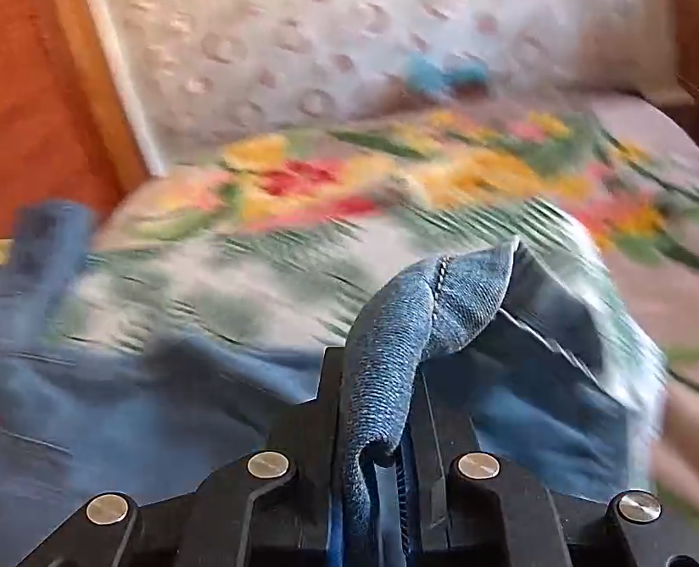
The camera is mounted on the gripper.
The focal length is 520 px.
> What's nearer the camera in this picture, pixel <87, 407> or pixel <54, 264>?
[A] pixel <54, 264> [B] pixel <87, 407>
B
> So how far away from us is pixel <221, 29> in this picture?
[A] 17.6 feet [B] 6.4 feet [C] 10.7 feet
B
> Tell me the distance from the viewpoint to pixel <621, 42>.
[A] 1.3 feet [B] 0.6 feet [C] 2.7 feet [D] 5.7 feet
D
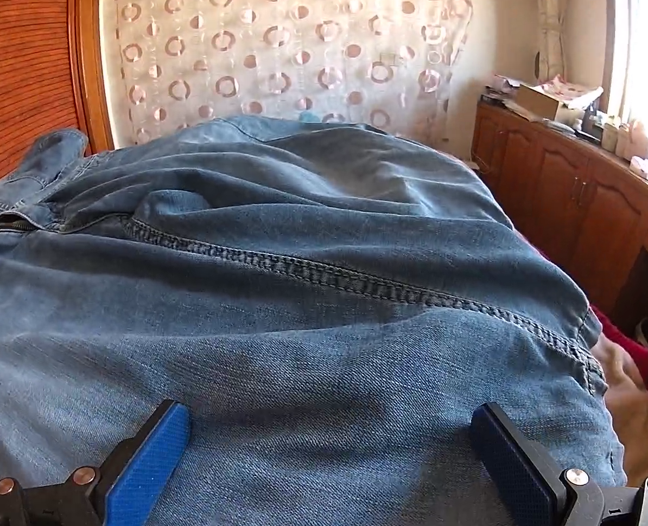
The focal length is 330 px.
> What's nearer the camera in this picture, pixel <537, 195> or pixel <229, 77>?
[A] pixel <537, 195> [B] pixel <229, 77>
A
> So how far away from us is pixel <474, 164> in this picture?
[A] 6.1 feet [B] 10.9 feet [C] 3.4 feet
A
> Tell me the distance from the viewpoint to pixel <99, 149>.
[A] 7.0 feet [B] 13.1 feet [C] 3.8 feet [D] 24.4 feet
C
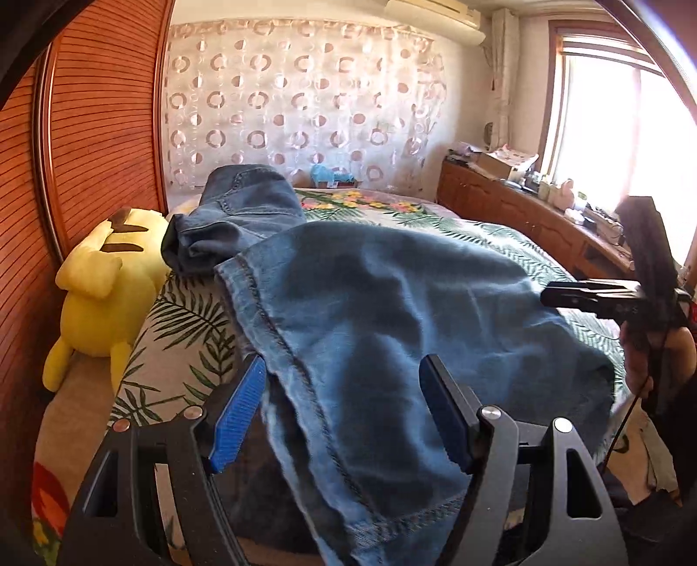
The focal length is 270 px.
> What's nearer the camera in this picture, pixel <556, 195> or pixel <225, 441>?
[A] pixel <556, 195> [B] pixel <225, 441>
B
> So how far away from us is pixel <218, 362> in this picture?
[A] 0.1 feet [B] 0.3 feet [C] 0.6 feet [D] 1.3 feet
C
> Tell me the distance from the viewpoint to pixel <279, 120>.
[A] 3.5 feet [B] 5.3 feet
B
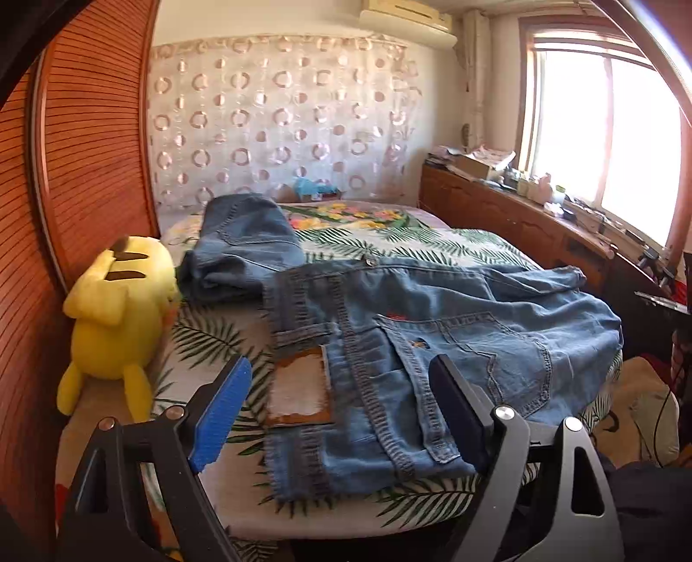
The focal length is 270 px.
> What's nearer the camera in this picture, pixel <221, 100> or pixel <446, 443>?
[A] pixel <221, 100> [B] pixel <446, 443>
B
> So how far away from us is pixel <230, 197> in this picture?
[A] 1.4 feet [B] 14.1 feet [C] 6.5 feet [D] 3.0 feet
A
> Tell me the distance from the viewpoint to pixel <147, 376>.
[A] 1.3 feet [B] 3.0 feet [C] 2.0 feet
A
